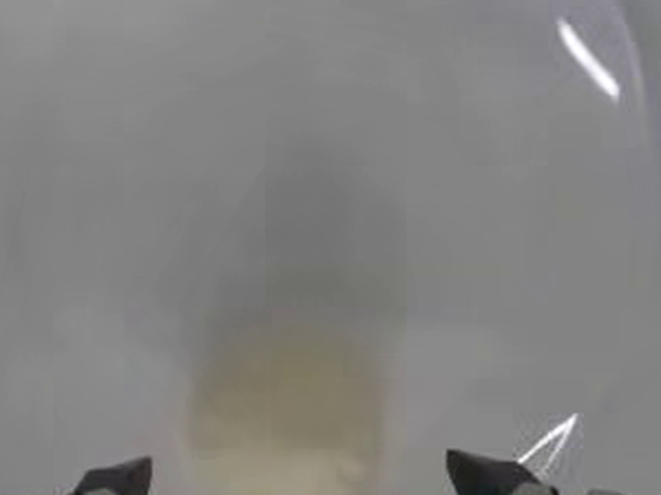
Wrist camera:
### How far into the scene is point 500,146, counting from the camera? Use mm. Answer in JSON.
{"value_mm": 320}

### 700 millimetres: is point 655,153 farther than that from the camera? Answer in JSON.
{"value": false}

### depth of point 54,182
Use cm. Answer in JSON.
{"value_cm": 26.7}

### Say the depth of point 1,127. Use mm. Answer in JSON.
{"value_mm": 258}

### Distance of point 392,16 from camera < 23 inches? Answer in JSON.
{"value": true}

